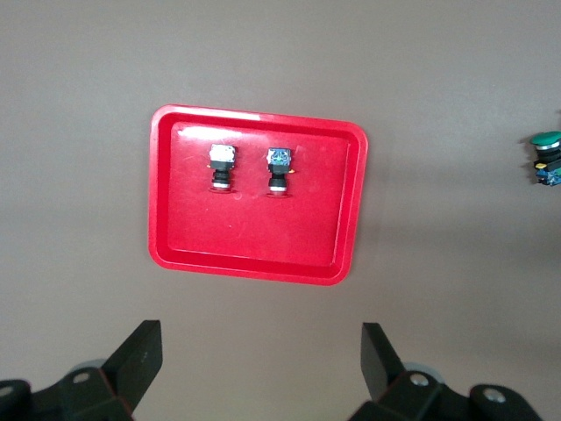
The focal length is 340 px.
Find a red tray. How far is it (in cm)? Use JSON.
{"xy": [246, 232], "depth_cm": 57.9}
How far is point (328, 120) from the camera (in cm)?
51.1
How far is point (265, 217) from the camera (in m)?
0.573
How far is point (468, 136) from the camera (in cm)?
53.8
